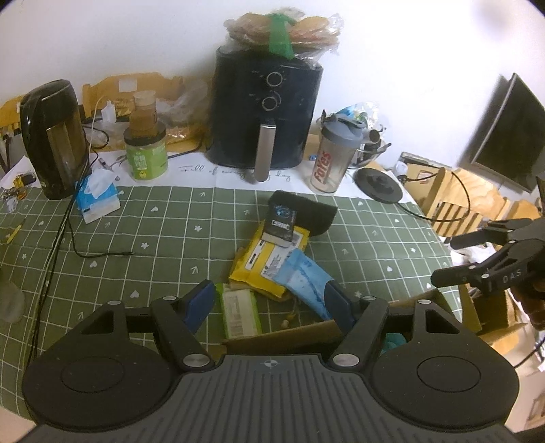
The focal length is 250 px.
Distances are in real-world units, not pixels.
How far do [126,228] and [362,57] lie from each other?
0.905m

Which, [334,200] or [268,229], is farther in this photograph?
[334,200]

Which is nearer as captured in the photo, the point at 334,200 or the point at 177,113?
the point at 334,200

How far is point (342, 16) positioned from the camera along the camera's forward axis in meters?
0.599

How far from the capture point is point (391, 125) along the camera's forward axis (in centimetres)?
92.0

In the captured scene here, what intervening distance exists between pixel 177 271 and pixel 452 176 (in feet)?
2.465

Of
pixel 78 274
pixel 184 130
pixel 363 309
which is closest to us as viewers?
pixel 363 309

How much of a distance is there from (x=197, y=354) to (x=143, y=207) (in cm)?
49.3

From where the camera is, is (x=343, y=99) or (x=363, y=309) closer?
(x=363, y=309)

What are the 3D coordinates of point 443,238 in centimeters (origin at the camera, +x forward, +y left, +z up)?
(74.1, -61.0, -3.7)

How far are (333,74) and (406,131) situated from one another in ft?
1.391

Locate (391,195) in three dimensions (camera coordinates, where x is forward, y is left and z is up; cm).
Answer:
(65.2, -34.1, 9.0)

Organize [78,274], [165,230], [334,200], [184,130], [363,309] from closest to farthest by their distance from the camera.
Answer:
[363,309] → [78,274] → [165,230] → [334,200] → [184,130]

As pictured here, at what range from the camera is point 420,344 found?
61 millimetres

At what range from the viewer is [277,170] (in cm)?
64.5

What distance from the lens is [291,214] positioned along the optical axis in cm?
44.4

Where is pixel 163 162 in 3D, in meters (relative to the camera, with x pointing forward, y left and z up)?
(0.531, 0.246, 0.150)

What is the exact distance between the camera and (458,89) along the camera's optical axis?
0.754 meters

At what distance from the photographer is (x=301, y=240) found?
0.451m

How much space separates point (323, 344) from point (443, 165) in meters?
1.280

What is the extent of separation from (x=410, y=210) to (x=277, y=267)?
467mm

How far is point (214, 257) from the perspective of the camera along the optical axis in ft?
1.424

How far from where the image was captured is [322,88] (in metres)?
0.807
